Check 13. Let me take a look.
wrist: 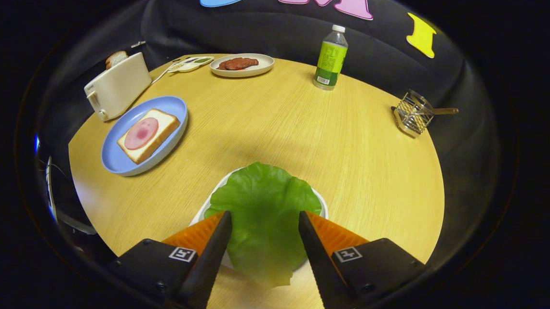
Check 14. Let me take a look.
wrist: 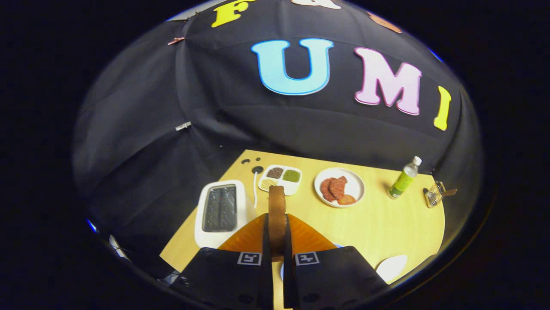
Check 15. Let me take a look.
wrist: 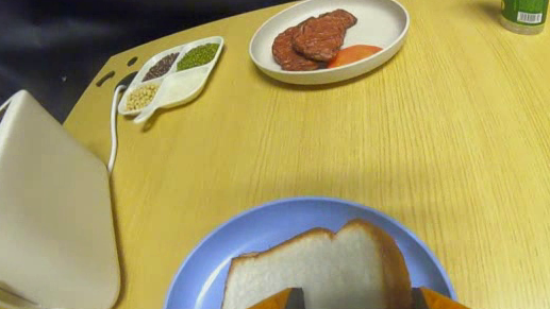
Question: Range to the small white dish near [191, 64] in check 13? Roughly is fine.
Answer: Approximately 44 cm.

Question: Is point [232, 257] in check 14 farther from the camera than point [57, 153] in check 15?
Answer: No.

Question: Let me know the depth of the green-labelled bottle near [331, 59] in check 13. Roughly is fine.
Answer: Approximately 29 cm.

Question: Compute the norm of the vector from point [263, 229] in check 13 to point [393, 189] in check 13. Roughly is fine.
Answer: Approximately 22 cm.

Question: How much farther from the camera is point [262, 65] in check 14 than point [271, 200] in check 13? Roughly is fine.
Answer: 29 cm.

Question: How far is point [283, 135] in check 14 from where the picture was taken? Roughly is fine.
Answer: Approximately 67 cm.

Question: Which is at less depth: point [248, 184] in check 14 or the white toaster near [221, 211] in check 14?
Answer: The white toaster near [221, 211] in check 14.

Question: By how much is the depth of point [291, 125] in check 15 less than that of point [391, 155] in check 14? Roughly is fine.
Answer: 20 cm.

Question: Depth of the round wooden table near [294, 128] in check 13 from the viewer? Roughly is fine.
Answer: Approximately 27 cm.

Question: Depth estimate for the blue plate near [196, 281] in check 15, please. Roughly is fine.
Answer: Approximately 24 cm.

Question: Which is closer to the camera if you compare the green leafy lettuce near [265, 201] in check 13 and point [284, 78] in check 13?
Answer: The green leafy lettuce near [265, 201] in check 13.

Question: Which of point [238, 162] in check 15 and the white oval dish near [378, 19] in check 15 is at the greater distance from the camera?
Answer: The white oval dish near [378, 19] in check 15.

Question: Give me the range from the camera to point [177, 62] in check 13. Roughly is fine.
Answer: Approximately 52 cm.

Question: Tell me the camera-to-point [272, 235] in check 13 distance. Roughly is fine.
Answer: Approximately 13 cm.

